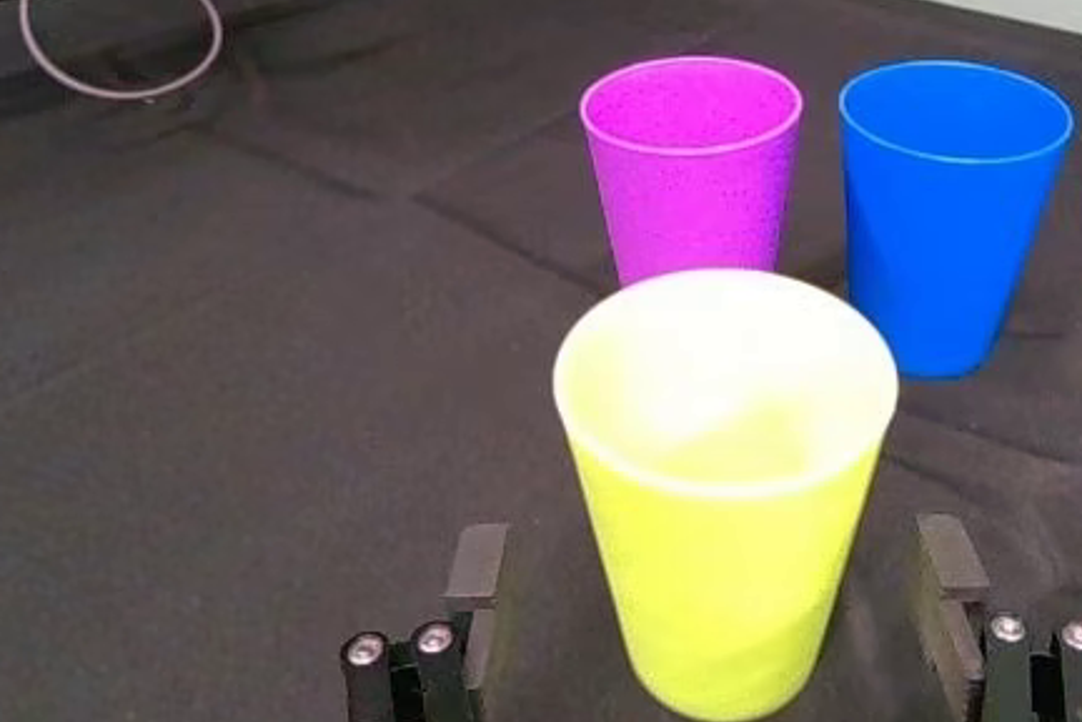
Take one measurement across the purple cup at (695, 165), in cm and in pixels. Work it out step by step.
Actual size ≈ 5.6 cm
Opposite edges: (596, 176), (795, 155)
Size in pixels = sqrt((795 - 596)^2 + (176 - 155)^2) = 200 px
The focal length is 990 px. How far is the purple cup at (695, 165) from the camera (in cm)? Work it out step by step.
Distance = focal length * actual size / size in pixels = 990 * 5.6 / 200 = 27.7 cm
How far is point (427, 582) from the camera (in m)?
0.245
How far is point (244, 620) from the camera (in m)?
0.237
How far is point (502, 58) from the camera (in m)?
0.531
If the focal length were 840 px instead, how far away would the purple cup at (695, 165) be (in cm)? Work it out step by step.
Distance = focal length * actual size / size in pixels = 840 * 5.6 / 200 = 23.5 cm
